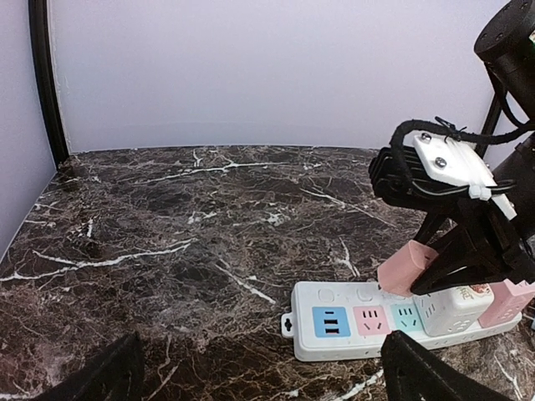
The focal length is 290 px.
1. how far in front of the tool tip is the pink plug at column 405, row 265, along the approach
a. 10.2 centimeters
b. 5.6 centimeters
a.
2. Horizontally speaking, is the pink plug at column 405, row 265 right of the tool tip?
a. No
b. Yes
b.
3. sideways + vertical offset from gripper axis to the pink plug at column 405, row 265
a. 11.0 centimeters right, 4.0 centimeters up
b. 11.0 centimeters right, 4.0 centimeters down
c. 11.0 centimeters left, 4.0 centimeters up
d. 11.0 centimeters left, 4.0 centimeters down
b.
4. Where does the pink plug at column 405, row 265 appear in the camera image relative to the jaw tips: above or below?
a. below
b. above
b.
